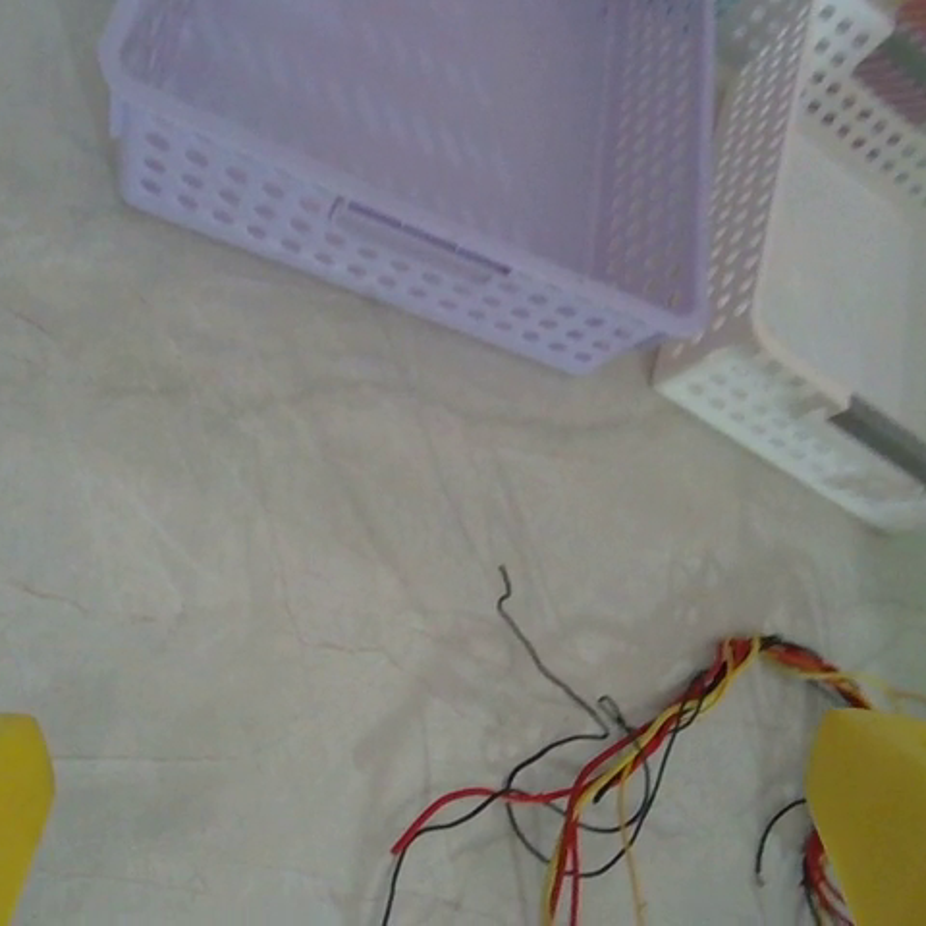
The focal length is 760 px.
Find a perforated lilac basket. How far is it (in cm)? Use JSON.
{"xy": [490, 168], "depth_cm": 40.6}
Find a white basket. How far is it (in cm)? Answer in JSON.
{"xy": [871, 352], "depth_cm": 49.8}
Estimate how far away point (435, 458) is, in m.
0.347
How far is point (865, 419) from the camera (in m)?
0.350
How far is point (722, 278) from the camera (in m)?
0.381
